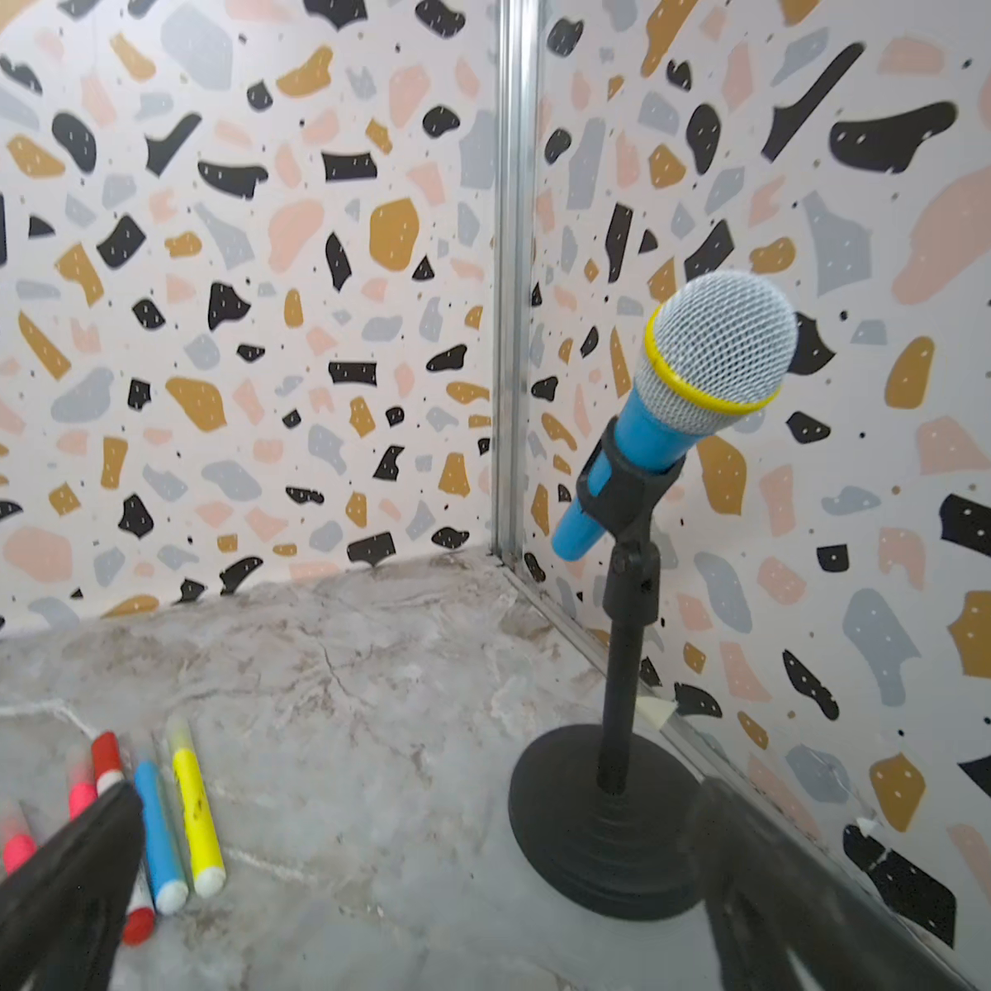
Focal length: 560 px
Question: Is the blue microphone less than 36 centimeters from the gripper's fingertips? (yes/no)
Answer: Yes

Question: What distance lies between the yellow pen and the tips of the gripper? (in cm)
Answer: 28.4

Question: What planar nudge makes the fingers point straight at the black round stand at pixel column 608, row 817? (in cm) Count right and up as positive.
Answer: 10.2, -19.6

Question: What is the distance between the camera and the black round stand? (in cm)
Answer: 30.4

